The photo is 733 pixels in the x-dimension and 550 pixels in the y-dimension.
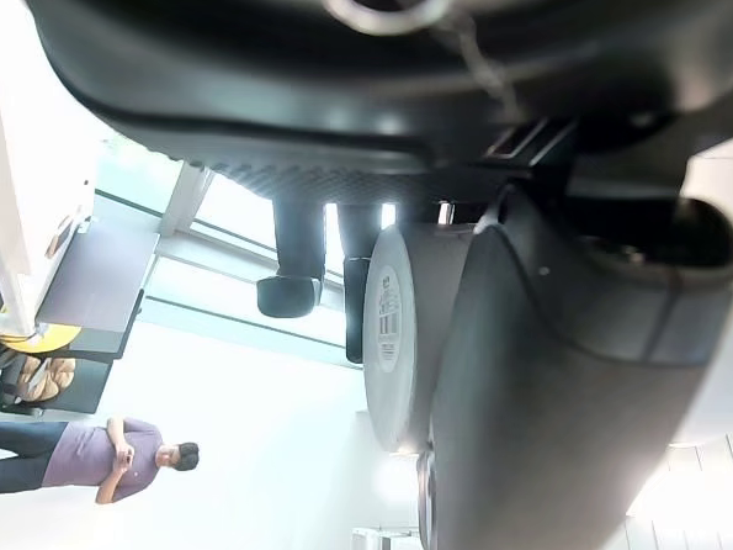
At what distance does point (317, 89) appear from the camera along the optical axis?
0.151 ft

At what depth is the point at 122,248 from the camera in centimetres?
123.6

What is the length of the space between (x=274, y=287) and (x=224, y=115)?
0.094 meters

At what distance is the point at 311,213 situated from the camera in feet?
0.410

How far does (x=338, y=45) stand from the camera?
0.043m

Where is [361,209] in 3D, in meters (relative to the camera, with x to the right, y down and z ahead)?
(-0.001, -0.022, 0.123)

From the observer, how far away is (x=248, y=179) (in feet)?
0.256

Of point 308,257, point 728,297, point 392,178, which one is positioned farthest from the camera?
point 308,257

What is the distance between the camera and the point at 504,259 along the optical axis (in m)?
0.048

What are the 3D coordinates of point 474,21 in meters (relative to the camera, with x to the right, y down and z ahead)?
(0.012, -0.027, 0.040)

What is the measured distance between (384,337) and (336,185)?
0.045 metres

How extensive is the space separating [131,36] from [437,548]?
9.4 cm

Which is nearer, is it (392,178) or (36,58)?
(392,178)

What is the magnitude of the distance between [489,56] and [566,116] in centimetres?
1.2

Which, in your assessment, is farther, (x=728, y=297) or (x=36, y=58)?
(x=36, y=58)

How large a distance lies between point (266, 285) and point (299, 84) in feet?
0.340

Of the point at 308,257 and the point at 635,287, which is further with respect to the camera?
the point at 308,257

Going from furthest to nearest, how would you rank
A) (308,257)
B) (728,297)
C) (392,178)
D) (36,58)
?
1. (36,58)
2. (308,257)
3. (392,178)
4. (728,297)

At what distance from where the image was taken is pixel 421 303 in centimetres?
8.3

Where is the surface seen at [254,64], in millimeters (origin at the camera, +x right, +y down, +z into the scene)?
(-13, -24, 45)

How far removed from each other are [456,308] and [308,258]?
0.269 feet

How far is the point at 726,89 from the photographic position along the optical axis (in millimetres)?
40

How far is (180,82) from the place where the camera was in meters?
0.049
